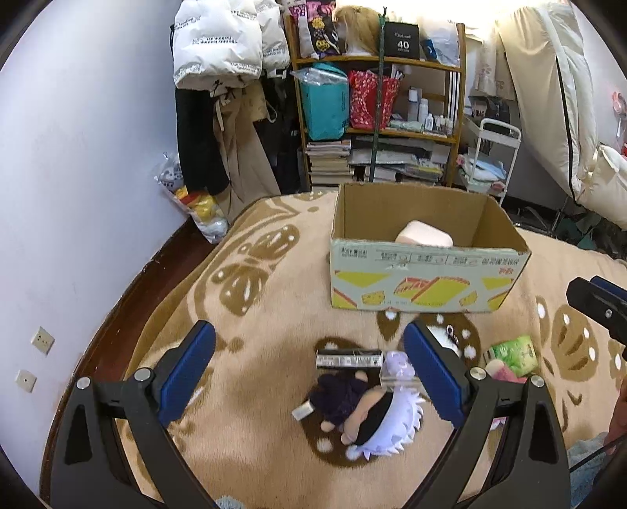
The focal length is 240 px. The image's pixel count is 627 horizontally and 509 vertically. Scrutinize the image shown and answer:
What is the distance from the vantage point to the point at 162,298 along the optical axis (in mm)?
976

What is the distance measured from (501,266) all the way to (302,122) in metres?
0.95

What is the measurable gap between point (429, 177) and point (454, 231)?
778mm

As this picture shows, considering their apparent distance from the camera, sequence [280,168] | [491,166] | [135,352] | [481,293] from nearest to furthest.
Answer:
[481,293], [135,352], [491,166], [280,168]

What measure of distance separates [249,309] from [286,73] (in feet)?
2.87

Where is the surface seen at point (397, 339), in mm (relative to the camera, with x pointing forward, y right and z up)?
(270, 107, -104)

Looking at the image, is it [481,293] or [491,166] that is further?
[491,166]

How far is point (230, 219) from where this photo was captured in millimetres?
1110

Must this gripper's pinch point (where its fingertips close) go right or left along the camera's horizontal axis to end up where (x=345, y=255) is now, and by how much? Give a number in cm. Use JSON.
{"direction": "right", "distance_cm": 3.5}

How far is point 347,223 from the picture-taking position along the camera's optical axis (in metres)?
0.38

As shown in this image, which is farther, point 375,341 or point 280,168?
point 280,168

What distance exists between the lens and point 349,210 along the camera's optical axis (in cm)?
36.6

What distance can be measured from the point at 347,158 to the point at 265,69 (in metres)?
0.53

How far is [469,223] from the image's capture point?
0.33 metres

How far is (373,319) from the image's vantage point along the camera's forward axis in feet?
0.95

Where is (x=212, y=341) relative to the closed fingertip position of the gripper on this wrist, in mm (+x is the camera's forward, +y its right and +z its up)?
(-26, -47, -7)

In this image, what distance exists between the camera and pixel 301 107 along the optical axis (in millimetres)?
872

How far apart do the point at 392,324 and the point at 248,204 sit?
98.4 cm

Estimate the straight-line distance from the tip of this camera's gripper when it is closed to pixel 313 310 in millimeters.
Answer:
183

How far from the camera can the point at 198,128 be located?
76.6 cm

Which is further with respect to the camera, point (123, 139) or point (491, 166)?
point (491, 166)

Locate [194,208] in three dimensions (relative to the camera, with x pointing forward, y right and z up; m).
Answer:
(1.002, -0.530, 0.211)

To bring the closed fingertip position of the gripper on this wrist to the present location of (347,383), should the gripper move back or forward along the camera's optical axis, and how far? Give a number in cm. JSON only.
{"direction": "forward", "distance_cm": 7.7}

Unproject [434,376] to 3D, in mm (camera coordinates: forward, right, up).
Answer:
(76, 48, -47)

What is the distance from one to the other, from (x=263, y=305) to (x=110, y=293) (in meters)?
0.92

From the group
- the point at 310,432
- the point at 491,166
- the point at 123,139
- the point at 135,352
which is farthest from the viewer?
the point at 491,166

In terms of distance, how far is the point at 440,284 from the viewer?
0.807ft
